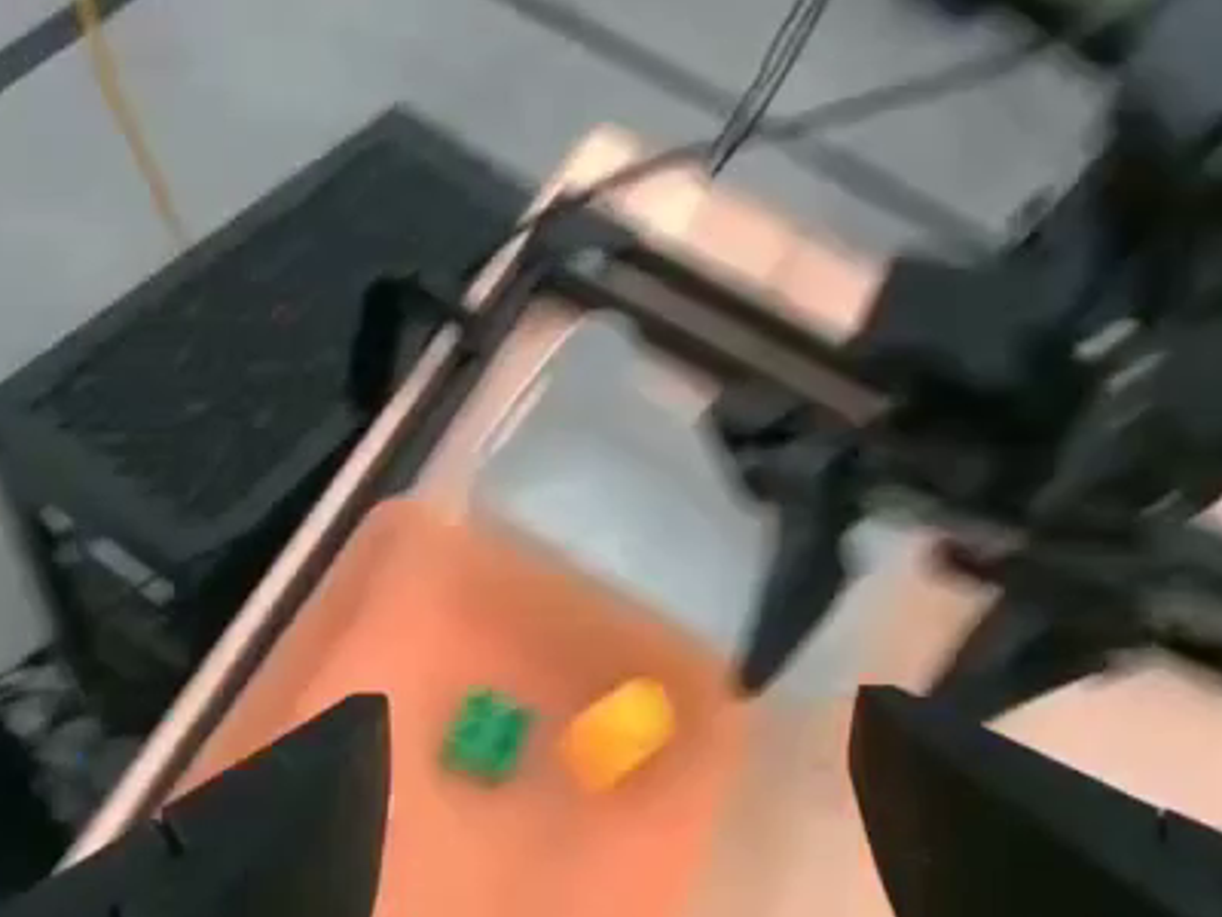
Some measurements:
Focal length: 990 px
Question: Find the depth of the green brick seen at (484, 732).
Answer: 43.8 cm

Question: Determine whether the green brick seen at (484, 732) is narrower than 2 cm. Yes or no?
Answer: no

